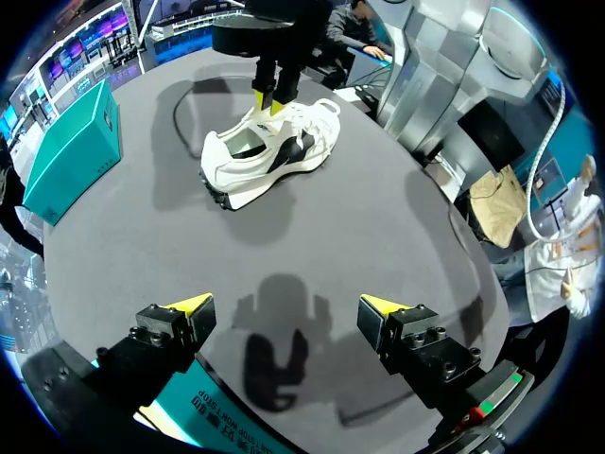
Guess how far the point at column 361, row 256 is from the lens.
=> 0.310 m
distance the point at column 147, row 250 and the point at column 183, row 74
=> 0.664 m
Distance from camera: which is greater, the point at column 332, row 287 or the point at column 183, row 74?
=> the point at column 183, row 74
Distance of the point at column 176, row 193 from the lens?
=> 0.308 m
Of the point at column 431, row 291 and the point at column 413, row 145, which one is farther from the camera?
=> the point at column 413, row 145
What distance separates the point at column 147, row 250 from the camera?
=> 0.262 m
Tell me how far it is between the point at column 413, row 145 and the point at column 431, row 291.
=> 0.664 m
